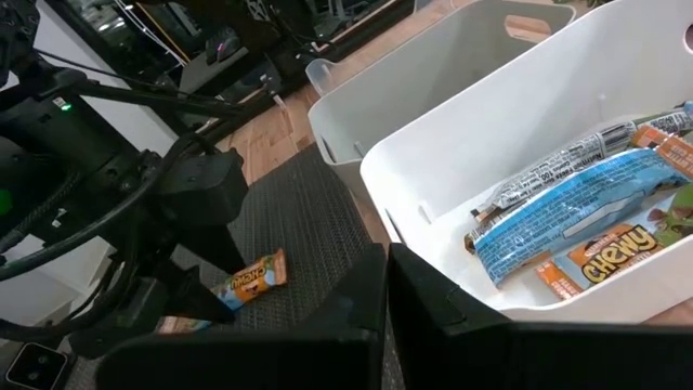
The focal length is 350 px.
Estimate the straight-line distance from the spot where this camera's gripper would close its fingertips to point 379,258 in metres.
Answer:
0.019

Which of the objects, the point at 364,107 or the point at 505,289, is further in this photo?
the point at 364,107

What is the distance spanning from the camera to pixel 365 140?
376 mm

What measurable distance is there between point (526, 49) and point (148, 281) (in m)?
0.335

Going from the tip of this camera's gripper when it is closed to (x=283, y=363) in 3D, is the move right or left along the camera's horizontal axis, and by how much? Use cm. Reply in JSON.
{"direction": "left", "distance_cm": 1.7}

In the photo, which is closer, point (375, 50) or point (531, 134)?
point (531, 134)

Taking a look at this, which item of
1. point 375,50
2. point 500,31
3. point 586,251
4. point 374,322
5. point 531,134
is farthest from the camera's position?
point 375,50

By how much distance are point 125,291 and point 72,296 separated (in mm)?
3314

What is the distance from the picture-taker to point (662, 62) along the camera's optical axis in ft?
0.706

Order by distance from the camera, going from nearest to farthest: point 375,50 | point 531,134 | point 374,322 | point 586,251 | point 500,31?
point 374,322 < point 586,251 < point 531,134 < point 500,31 < point 375,50

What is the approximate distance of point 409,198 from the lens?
247 millimetres

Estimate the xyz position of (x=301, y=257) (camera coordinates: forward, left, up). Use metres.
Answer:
(0.326, 0.046, -0.056)

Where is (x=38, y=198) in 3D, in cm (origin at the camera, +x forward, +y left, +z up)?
(20.3, 18.3, -0.1)

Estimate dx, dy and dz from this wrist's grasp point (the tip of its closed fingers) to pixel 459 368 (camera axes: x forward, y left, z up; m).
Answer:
(-0.059, -0.005, -0.006)

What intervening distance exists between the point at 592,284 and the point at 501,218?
0.193ft

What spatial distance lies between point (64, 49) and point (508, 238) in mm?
3875

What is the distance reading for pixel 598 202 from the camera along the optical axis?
18.7 cm

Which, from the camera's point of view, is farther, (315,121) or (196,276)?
(315,121)

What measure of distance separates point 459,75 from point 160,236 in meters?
0.313

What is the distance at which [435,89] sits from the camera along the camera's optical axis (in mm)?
365

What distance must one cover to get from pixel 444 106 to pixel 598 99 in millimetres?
118

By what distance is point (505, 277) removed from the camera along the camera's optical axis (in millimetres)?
203

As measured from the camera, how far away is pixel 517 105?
243 millimetres

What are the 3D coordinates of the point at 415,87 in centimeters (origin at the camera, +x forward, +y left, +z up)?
(36.0, -6.6, 11.3)

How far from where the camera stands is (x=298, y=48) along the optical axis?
2.171 feet

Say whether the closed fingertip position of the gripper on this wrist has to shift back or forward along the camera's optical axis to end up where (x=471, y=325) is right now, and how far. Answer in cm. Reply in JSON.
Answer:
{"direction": "back", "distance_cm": 5.1}

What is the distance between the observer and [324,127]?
13.30 inches
